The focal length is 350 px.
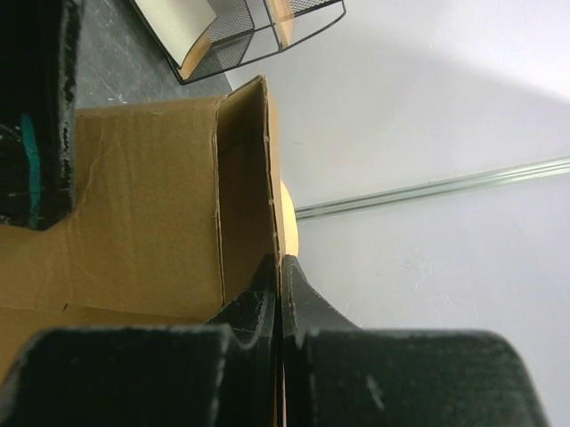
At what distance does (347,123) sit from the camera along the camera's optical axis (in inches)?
30.57

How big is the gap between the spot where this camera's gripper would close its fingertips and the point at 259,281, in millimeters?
40

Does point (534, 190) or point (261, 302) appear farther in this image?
point (534, 190)

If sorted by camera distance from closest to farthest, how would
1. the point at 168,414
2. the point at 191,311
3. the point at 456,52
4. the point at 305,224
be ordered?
the point at 168,414
the point at 191,311
the point at 456,52
the point at 305,224

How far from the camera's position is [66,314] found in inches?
6.01

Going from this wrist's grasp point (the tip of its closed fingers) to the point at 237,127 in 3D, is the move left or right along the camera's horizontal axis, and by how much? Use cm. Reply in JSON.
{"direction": "left", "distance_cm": 1.8}

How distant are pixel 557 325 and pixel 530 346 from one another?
6.3 centimetres

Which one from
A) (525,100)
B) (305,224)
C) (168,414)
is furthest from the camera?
(305,224)

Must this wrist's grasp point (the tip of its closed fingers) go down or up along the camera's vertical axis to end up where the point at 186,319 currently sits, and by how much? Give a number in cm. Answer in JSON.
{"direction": "down", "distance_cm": 2.5}

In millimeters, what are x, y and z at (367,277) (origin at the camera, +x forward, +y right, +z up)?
(769, 186, -139)

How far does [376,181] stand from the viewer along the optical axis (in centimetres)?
88.3

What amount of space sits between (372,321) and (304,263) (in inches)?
8.86

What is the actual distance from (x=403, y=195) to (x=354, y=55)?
0.373 metres

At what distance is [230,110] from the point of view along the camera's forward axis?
5.82 inches

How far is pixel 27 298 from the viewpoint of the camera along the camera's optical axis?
0.154 m

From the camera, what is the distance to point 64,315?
0.501 ft

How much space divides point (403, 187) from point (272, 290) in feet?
2.784

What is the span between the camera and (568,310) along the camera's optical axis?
1.949 feet

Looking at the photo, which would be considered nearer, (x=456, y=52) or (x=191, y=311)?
(x=191, y=311)

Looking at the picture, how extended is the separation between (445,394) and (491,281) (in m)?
0.760

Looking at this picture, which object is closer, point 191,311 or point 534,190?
point 191,311

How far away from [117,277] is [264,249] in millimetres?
65

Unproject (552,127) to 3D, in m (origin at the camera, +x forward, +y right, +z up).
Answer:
(0.737, 0.576, 0.186)

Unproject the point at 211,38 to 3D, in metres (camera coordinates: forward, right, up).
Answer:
(0.608, -0.126, 0.309)

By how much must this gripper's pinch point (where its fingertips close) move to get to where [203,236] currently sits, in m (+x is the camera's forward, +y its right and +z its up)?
(-0.006, -0.031, 0.012)

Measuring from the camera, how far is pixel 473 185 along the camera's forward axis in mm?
834

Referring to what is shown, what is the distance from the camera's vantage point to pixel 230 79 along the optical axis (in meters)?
0.723
